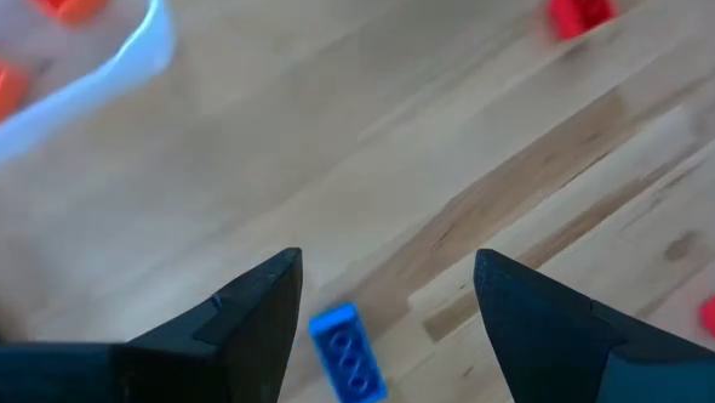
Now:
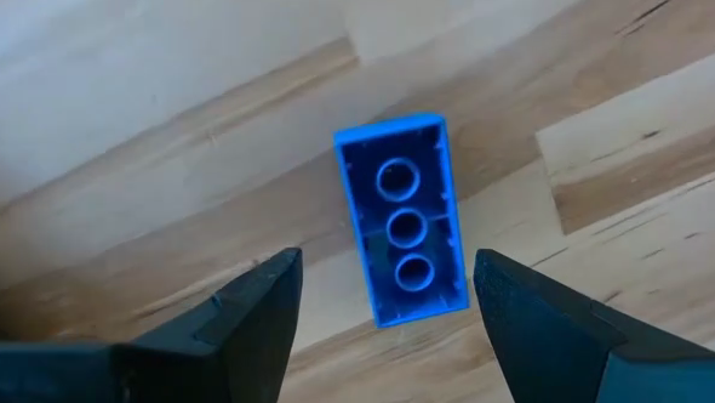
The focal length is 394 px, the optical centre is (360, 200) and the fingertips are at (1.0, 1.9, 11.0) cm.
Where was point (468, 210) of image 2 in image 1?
[377, 346]
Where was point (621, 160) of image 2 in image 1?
[452, 302]
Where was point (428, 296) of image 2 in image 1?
[366, 396]
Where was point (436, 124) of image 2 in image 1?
[352, 316]
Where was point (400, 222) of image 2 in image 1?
[345, 362]
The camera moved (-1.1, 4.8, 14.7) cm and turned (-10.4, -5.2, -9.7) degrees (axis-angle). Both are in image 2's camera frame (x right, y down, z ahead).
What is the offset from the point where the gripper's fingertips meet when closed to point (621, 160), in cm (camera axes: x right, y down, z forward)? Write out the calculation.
Match in image 1: (452, 302)
Lens distortion: small
Corrected for the turn = (452, 302) rotated by (10.4, 5.2, 9.7) degrees = (474, 247)
Disparity in x = 474 − 621 = -147 px
Pixels from centre = 474 − 360 = 114 px
Depth = (focal length × move right − pixels from centre × move ahead) ÷ disparity = (394 × (-1.1) − 114 × 14.7) ÷ (-147) = (-433.4 − 1675.8) ÷ (-147) = -2109.2 ÷ (-147) = 14.3 cm
Right of the camera ≈ 9.6 cm
Down from the camera ≈ -1.5 cm
From the fingertips = (right, down, depth) − fingertips = (9.6, -1.5, 14.3) − (1.0, 1.9, 11.0) = (8.6, -3.4, 3.3) cm
Would the fingertips close on that exact spot? no
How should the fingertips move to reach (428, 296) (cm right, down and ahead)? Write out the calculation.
Match in image 1: (366, 396)
Lens distortion: small
Corrected for the turn = (366, 396) rotated by (10.4, 5.2, 9.7) degrees = (375, 315)
Disparity in x = 375 − 428 = -53 px
Pixels from centre = 375 − 360 = 15 px
Depth = (focal length × move right − pixels from centre × move ahead) ÷ disparity = (394 × (-1.1) − 15 × 14.7) ÷ (-53) = (-433.4 − 220.5) ÷ (-53) = -653.9 ÷ (-53) = 12.3 cm
Right of the camera = (x − centre x) × depth ÷ focal length = (428 − 360) × 12.3 ÷ 394 = 2.1 cm
Down from the camera = (y − centre y) × depth ÷ focal length = (296 − 200) × 12.3 ÷ 394 = 3.0 cm
From the fingertips = (right, down, depth) − fingertips = (2.1, 3.0, 12.3) − (1.0, 1.9, 11.0) = (1.1, 1.1, 1.3) cm
Would the fingertips close on that exact spot? maybe
